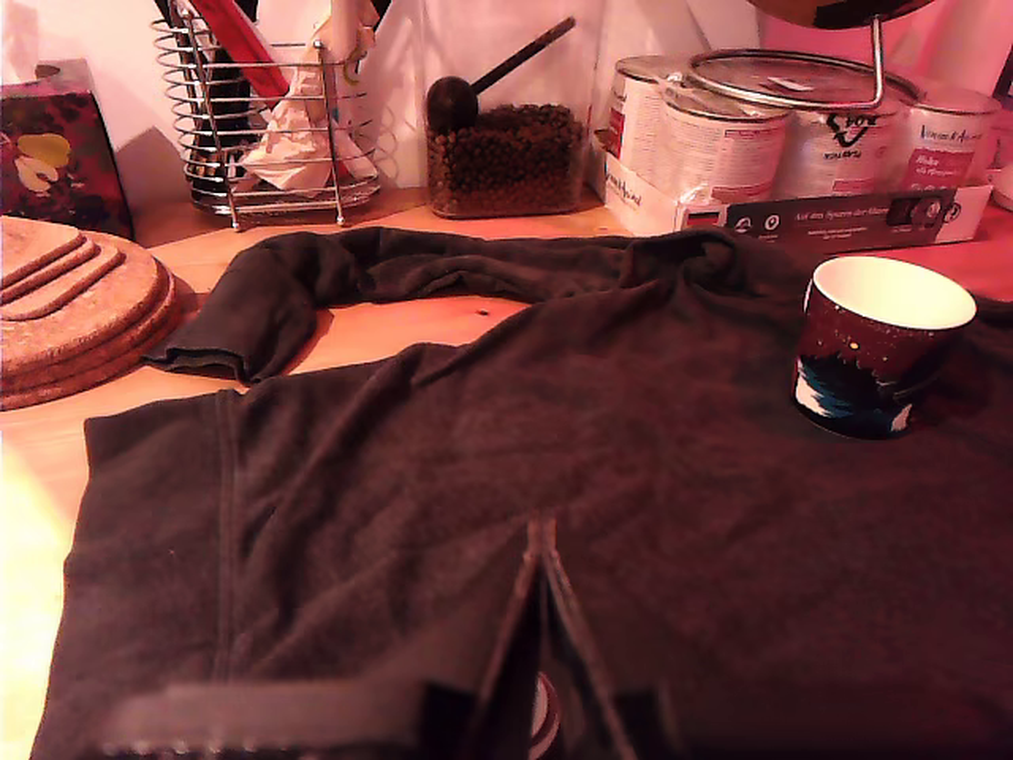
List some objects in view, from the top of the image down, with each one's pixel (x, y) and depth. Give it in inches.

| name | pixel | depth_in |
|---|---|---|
| tin can | [637, 100] | 24.0 |
| metal wire basket | [219, 117] | 22.3 |
| tin can | [939, 140] | 23.1 |
| clear container | [526, 148] | 24.7 |
| tin can | [717, 148] | 21.3 |
| crumpled paper bag | [293, 151] | 22.8 |
| tin can | [825, 152] | 22.3 |
| tissue box | [57, 159] | 19.6 |
| round cork trivet | [130, 292] | 17.5 |
| round cork trivet | [166, 311] | 18.1 |
| paper cup | [877, 331] | 14.6 |
| round cork trivet | [91, 377] | 16.3 |
| black sweatshirt | [789, 586] | 12.5 |

